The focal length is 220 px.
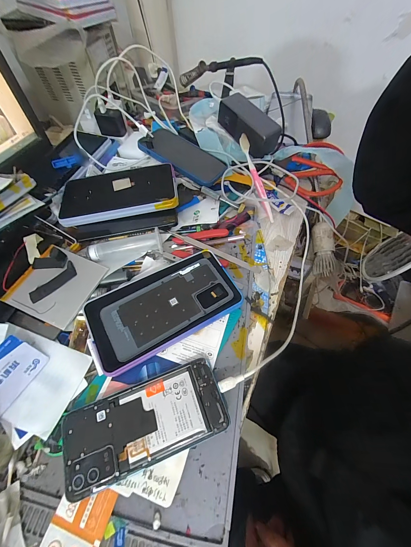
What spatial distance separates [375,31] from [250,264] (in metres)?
0.728

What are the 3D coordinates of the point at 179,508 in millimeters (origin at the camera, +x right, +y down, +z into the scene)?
(-24, 217, 206)

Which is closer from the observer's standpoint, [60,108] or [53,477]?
[53,477]

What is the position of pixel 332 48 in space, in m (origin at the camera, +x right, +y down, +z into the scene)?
(0.358, -0.637, 0.631)

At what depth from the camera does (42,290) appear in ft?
0.967

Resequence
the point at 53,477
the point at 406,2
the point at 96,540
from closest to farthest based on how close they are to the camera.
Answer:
the point at 96,540 → the point at 53,477 → the point at 406,2

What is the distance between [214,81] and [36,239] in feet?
1.856

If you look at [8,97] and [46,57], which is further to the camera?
[46,57]

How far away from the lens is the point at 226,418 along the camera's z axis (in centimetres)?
22.8

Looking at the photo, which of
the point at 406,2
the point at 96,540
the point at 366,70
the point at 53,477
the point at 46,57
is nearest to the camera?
the point at 96,540

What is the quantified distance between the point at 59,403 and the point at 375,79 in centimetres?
102.4

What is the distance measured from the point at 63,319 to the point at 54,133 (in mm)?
453

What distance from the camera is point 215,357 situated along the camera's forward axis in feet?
0.882

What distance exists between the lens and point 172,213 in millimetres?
361

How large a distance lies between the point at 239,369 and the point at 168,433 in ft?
0.327

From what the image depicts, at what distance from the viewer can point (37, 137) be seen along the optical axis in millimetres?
414

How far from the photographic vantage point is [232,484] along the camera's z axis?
21.5 centimetres

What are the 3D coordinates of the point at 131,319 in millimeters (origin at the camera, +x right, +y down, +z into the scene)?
(-93, 57, 281)

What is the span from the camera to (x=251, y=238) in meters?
0.373

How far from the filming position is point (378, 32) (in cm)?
56.0

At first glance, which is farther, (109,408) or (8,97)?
(8,97)

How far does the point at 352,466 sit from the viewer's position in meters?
0.260

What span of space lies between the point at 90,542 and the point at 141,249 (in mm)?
305
